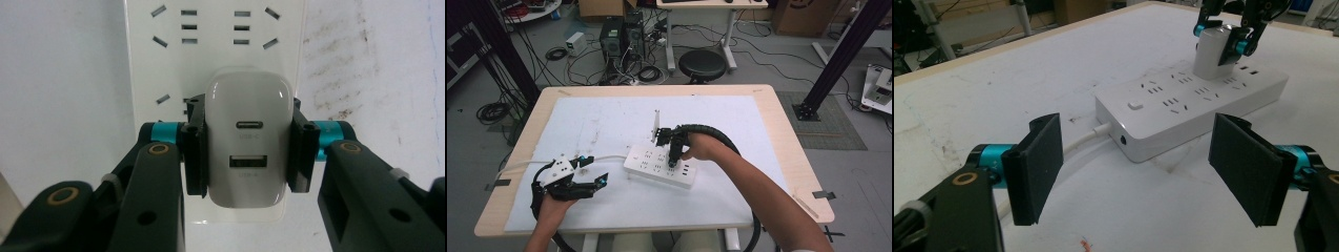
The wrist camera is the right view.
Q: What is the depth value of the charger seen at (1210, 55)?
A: 9.6 inches
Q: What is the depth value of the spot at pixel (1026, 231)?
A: 6.3 inches
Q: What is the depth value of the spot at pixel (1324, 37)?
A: 17.2 inches
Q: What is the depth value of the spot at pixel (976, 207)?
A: 2.2 inches
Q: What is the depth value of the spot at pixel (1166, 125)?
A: 7.9 inches
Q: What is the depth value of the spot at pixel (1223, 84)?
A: 9.9 inches
